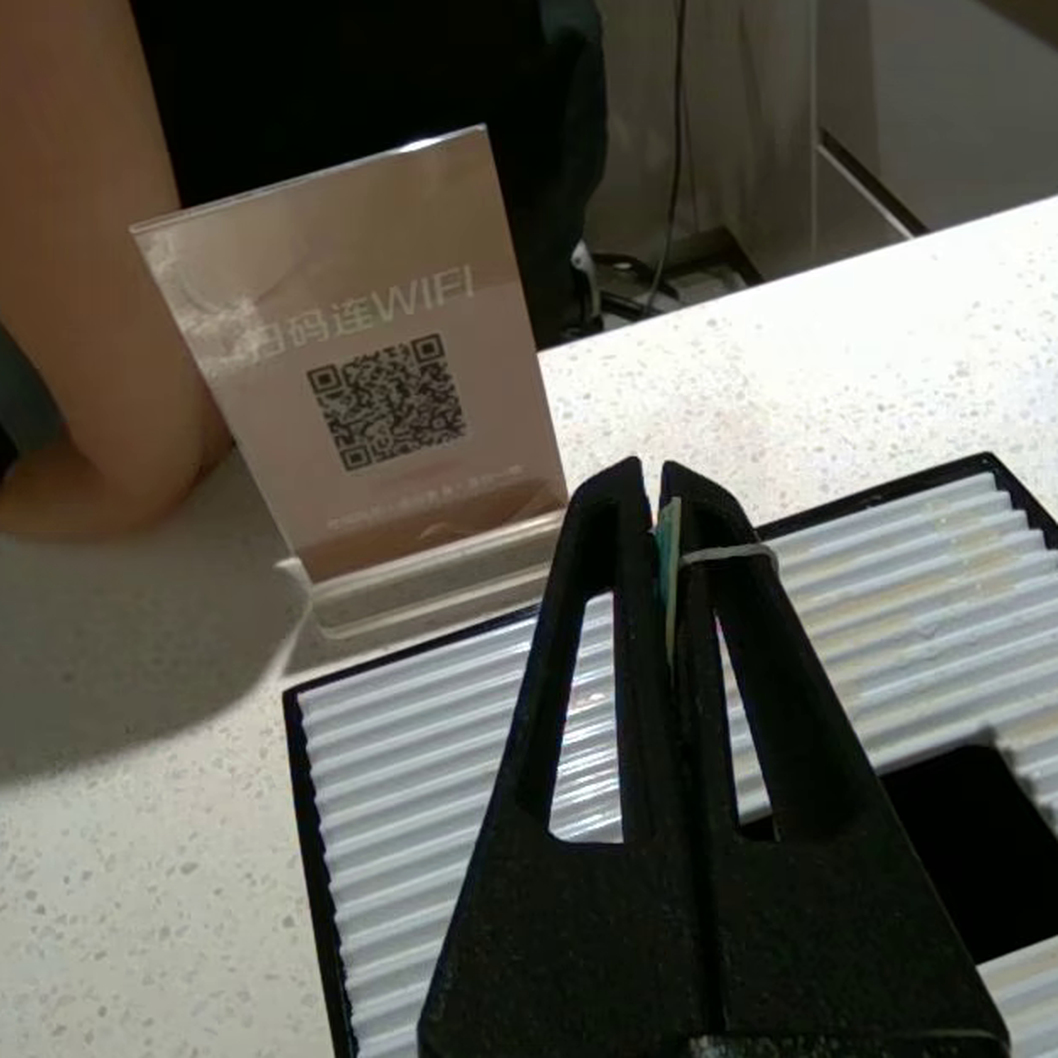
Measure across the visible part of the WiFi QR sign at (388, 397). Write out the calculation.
Real span ≈ 10.1 cm
Opposite edges: (236, 443), (536, 354)
Span in pixels = √((536 - 236)² + (443 - 354)²) = 313 px
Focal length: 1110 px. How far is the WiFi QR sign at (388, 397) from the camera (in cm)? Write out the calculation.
Distance = focal length · real span / span in pixels = 1110 · 10.1 / 313 = 35.8 cm
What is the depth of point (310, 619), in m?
0.407
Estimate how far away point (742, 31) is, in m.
1.456
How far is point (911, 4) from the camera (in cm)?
102.9
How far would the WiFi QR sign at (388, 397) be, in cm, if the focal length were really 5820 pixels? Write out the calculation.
Distance = focal length · real span / span in pixels = 5820 · 10.1 / 313 = 187.8 cm
